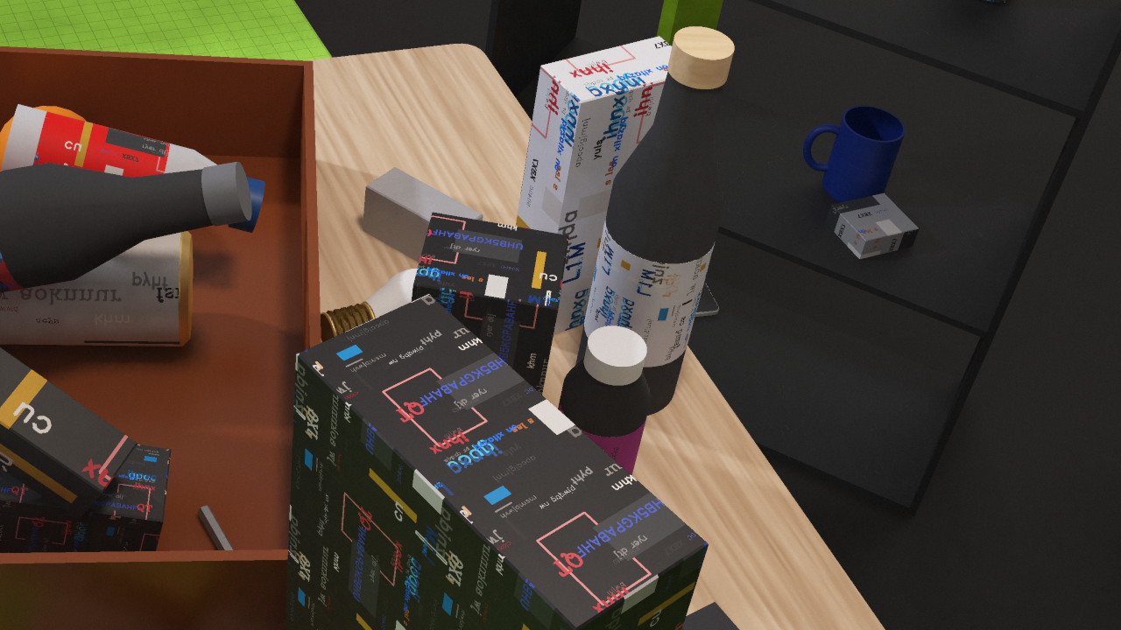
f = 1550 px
* **the surface at (273, 68) camera depth:** 97 cm.
* **the bottle @ (666, 215) depth value:** 79 cm.
* **the surface at (1046, 445) depth:** 211 cm.
* **camera range to the surface at (119, 421):** 82 cm.
* **the surface at (191, 123)/the surface at (79, 425) farther from lens:** The surface at (191, 123).
* **the surface at (717, 591) distance from viewpoint:** 80 cm.
